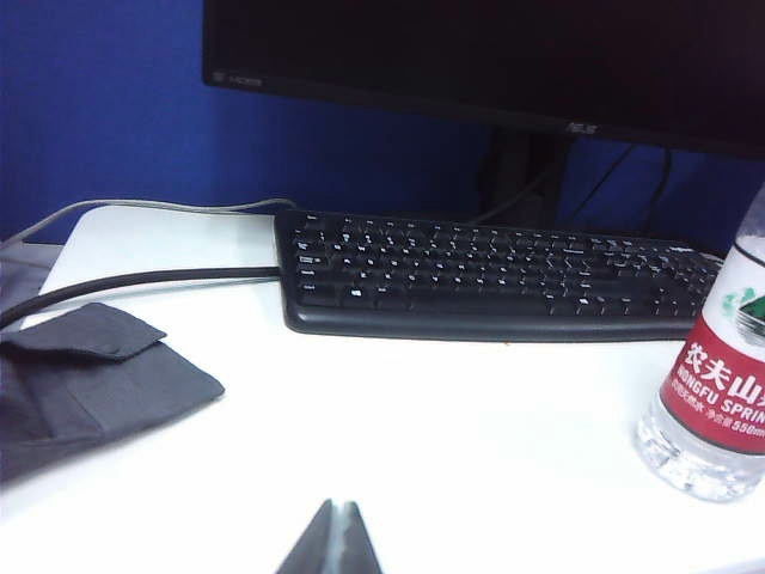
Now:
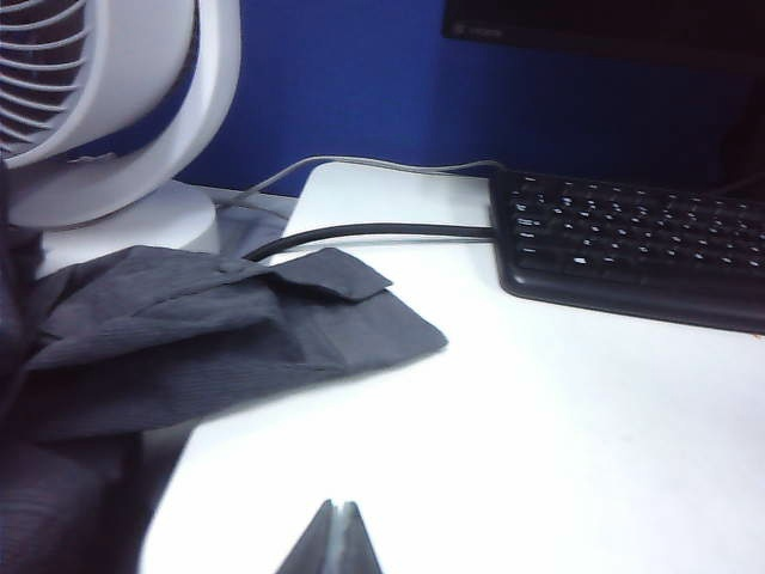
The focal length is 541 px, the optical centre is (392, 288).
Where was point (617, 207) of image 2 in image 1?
[390, 240]
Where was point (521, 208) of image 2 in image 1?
[303, 246]
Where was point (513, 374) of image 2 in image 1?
[292, 412]
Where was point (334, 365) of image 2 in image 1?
[87, 435]
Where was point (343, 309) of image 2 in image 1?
[104, 370]
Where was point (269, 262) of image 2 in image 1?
[20, 325]
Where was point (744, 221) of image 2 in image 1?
[494, 245]
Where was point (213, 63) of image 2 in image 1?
out of view
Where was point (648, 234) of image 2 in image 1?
[416, 264]
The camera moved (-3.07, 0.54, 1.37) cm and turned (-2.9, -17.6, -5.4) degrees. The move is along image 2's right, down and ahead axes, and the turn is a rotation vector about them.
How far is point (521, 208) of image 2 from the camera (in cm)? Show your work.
Same point in image 1: (303, 246)
Lens distortion: small
With the camera's turn undone = (303, 246) rotated by (2.9, 17.6, 5.4) degrees = (476, 218)
Disparity in x = 476 - 521 = -45 px
Pixels from centre = 476 - 392 = 84 px
Depth = (focal length · move right - pixels from centre · move ahead) / disparity = (541 · (-3.07) - 84 · 1.37) / (-45) = (-1660.87 - 115.08) / (-45) = -1775.95 / (-45) = 39.5 cm
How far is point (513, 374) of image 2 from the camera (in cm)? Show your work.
Same point in image 1: (292, 412)
Lens distortion: small
With the camera's turn undone = (292, 412) rotated by (2.9, 17.6, 5.4) degrees = (450, 380)
Disparity in x = 450 - 513 = -63 px
Pixels from centre = 450 - 392 = 58 px
Depth = (focal length · move right - pixels from centre · move ahead) / disparity = (541 · (-3.07) - 58 · 1.37) / (-63) = (-1660.87 - 79.46) / (-63) = -1740.33 / (-63) = 27.6 cm
